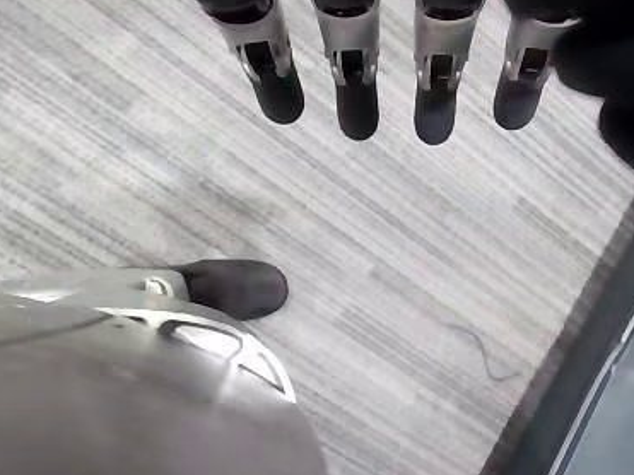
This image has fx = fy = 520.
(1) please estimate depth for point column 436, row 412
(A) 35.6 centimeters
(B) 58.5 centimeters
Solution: (B) 58.5 centimeters
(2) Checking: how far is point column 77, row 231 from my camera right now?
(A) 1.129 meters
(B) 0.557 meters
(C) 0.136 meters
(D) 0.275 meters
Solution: (B) 0.557 meters
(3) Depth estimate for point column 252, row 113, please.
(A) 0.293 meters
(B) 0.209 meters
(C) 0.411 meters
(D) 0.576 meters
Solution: (D) 0.576 meters
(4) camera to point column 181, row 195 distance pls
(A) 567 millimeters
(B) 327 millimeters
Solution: (A) 567 millimeters
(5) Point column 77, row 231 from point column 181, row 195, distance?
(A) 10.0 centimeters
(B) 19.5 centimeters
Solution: (A) 10.0 centimeters
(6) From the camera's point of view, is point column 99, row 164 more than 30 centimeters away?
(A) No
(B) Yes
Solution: (B) Yes
